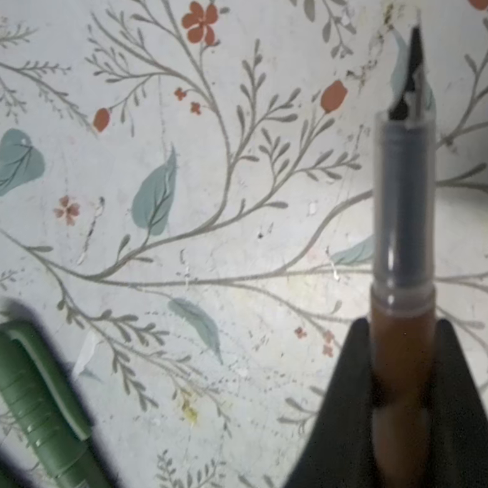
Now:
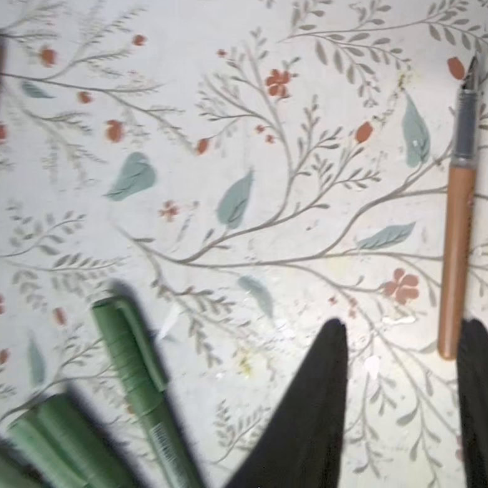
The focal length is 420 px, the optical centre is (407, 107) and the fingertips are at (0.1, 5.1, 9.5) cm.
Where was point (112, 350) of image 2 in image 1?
[8, 395]
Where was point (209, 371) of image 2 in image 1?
[143, 415]
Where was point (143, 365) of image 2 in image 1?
[54, 410]
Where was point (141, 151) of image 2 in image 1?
[19, 127]
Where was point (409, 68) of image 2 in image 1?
out of view
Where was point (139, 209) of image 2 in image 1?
[28, 207]
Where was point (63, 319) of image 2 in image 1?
out of view
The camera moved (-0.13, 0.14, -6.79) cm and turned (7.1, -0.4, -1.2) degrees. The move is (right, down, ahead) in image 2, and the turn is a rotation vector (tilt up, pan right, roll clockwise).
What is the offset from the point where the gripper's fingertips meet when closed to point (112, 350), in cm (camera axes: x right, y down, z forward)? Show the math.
Match in image 1: (8, 395)
Lens distortion: small
With the camera's turn undone = (8, 395) rotated by (-7.1, 0.4, 1.2) degrees = (-33, 467)
Disparity in x = -33 − 112 = -145 px
Pixels from centre = -33 − 407 = -440 px
Depth = (focal length × move right − pixels from centre × move ahead) / disparity = (420 × (-0.13) − (-440) × (-6.79)) / (-145) = (-54.6 − 2987.6) / (-145) = -3042.2 / (-145) = 21.0 cm
Right of the camera ≈ -14.8 cm
Down from the camera ≈ 11.4 cm
From the fingertips = (right, down, depth) − fingertips = (-14.8, 11.4, 21.0) − (0.1, 5.1, 9.5) = (-14.9, 6.3, 11.5) cm
Would closing now pinch that exact spot? no
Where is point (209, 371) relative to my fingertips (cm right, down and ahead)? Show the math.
Match in image 1: (143, 415)
Lens distortion: small
With the camera's turn undone = (143, 415) rotated by (-7.1, 0.4, 1.2) degrees = (111, 495)
Disparity in y = 495 − 371 = 124 px
Pixels from centre = 495 − 107 = 388 px
Depth = (focal length × move down − pixels from centre × move ahead) / disparity = (420 × 0.14 − 388 × (-6.79)) / 124 = (58.8 − (-2634.52)) / 124 = 2693.32 / 124 = 21.7 cm
Right of the camera ≈ -10.3 cm
Down from the camera ≈ 12.8 cm
From the fingertips = (right, down, depth) − fingertips = (-10.3, 12.8, 21.7) − (0.1, 5.1, 9.5) = (-10.4, 7.7, 12.2) cm
Would closing now pinch that exact spot? no
